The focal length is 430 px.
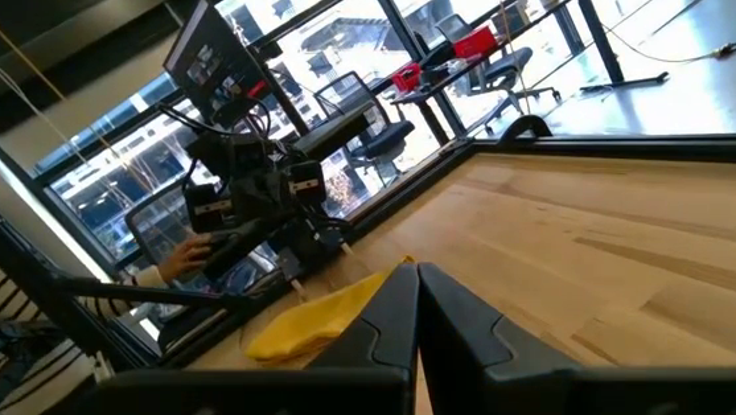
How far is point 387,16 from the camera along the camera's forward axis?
11.118 ft

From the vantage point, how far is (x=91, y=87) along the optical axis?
2.854 m

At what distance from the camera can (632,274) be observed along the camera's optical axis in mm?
345

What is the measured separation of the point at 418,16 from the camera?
11.166 ft

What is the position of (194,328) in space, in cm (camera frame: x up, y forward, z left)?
(-23.3, 82.8, 33.4)

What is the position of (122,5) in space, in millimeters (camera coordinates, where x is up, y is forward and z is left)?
(1278, 2715, 1557)

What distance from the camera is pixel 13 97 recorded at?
2729mm

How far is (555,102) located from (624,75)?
1.771 ft

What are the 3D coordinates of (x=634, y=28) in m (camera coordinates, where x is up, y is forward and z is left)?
(1.538, 3.595, -2.294)

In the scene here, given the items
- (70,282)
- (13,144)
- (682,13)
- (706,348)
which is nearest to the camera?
(706,348)

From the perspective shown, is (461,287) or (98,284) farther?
(98,284)

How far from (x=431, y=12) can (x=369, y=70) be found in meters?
0.692

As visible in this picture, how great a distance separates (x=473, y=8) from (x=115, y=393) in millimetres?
3951

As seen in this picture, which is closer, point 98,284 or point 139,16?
point 98,284

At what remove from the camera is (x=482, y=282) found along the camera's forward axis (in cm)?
45.3

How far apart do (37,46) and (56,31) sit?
146mm

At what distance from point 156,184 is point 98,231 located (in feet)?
1.710

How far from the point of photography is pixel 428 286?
0.293 feet

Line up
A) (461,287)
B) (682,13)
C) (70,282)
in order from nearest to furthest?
(461,287) < (70,282) < (682,13)

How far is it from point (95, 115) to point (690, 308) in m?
3.395

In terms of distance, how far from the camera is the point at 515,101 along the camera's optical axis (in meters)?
3.454

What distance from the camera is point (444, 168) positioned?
0.828 meters

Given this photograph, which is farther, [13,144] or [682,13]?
[682,13]
